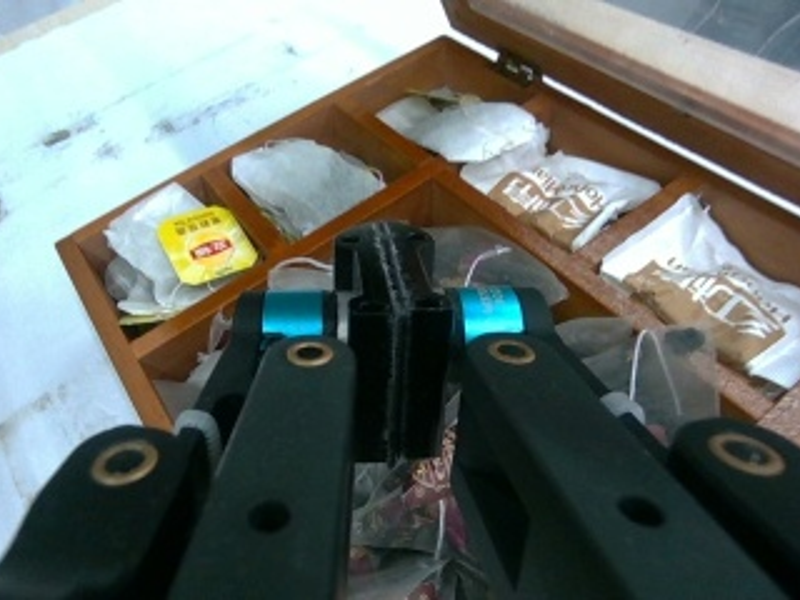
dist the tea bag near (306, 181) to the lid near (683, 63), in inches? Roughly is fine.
Looks like 5 in.

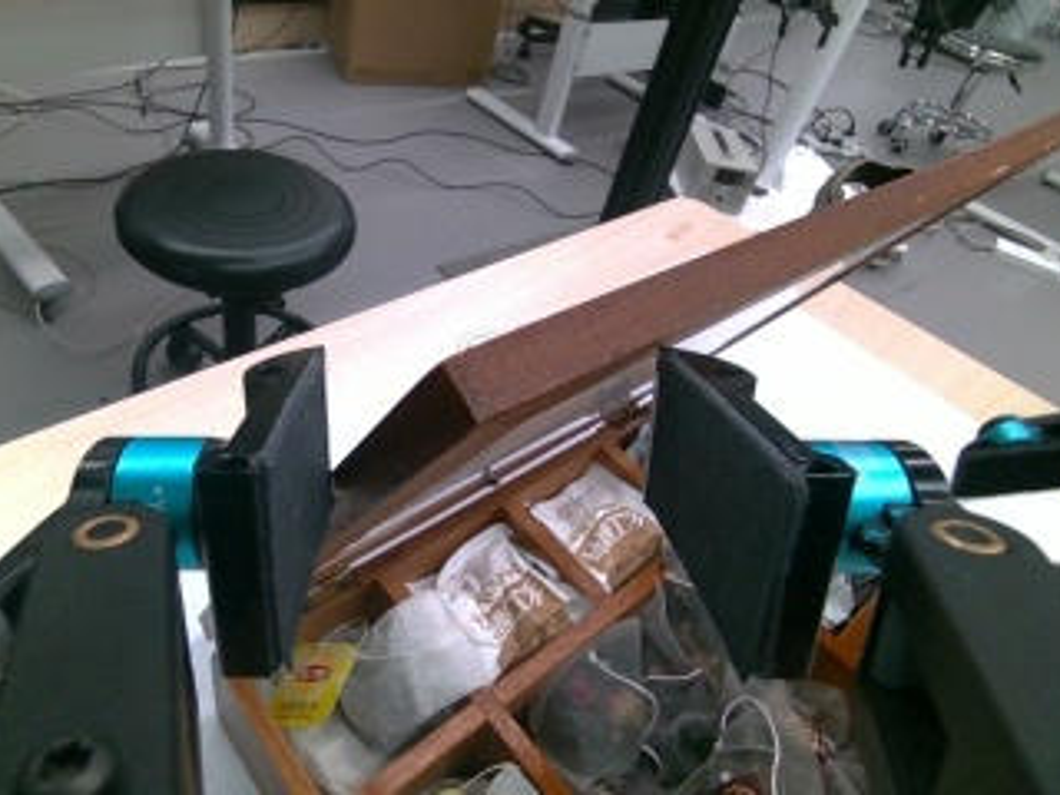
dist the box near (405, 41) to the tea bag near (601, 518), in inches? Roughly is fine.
Looks like 91 in.

